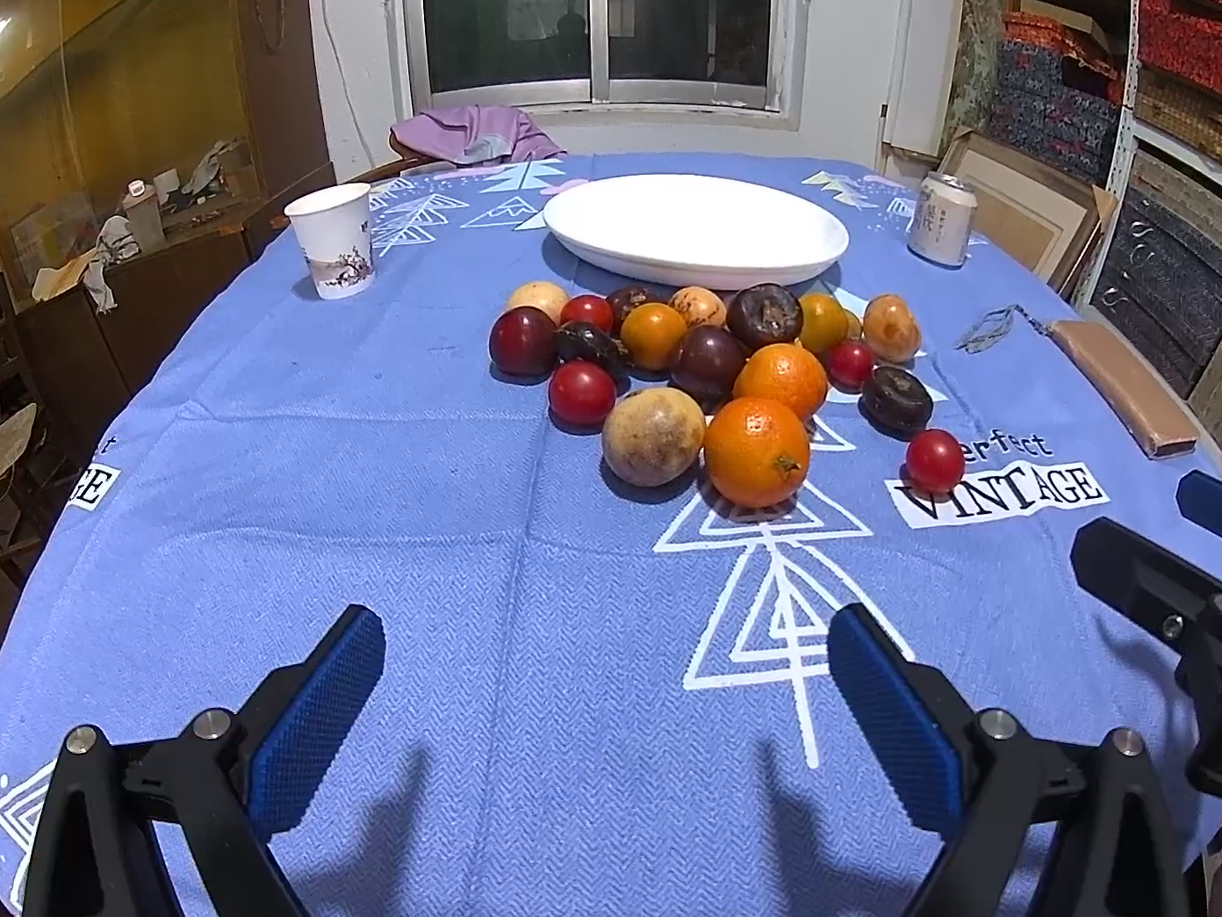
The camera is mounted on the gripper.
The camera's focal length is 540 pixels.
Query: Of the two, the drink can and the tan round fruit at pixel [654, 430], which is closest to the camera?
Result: The tan round fruit
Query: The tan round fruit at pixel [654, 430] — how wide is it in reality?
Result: Roughly 4.2 centimeters
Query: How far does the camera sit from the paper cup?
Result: Roughly 34.4 centimeters
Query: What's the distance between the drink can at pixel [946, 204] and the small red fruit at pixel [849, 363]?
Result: Roughly 30.0 centimeters
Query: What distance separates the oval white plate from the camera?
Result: Roughly 45.6 centimeters
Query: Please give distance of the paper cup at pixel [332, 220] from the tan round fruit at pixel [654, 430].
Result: Roughly 31.1 centimeters
